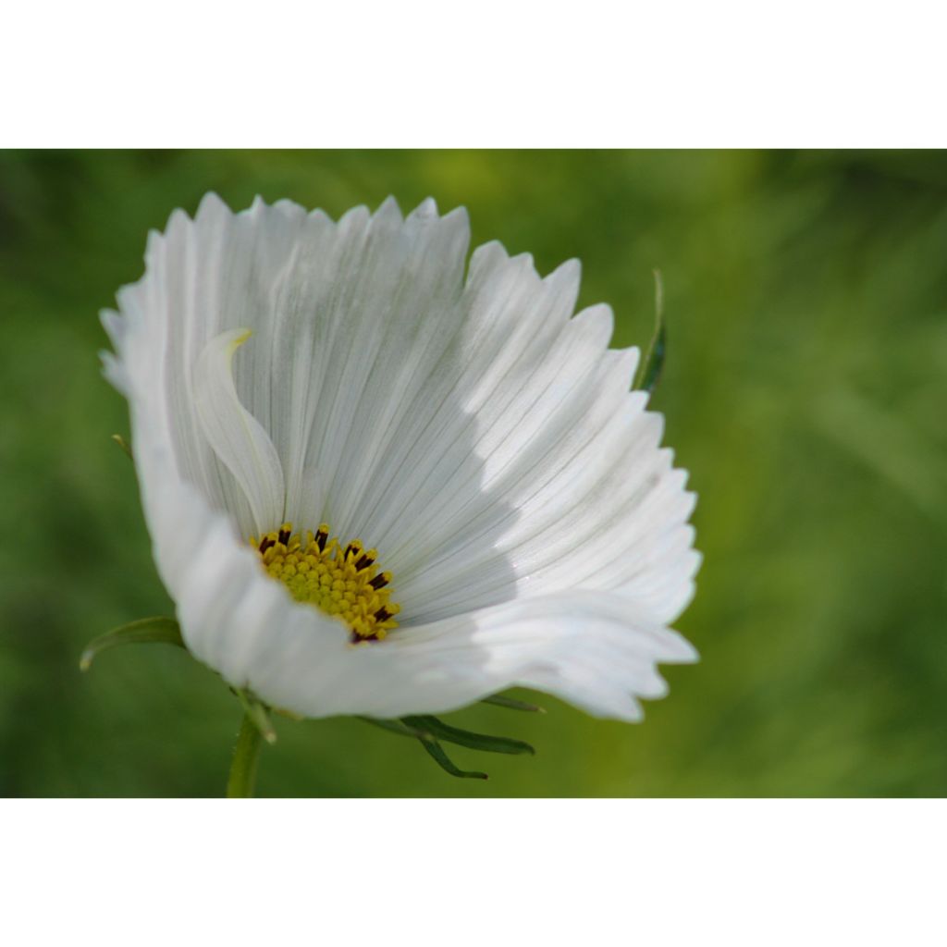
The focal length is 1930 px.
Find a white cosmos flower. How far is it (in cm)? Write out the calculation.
Position in the image: (397, 464)
Opposite edges: (122, 289), (691, 658)
Span in the image = √((691 − 122)² + (658 − 289)²) = 678 px
Physical span ≈ 6.8 cm
Distance = focal length × physical span / span in the image = 1930 × 6.8 / 678 = 19.4 cm
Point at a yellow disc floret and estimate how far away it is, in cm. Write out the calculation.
Position in the image: (331, 578)
Opposite edges: (252, 536), (396, 621)
Span in the image = √((396 − 252)² + (621 − 536)²) = 167 px
Physical span ≈ 1.8 cm
Distance = focal length × physical span / span in the image = 1930 × 1.8 / 167 = 20.8 cm
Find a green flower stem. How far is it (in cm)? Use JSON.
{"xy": [244, 760], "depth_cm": 16.5}
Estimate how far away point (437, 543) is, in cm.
20.5
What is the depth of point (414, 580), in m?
0.21
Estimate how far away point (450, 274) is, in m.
0.20
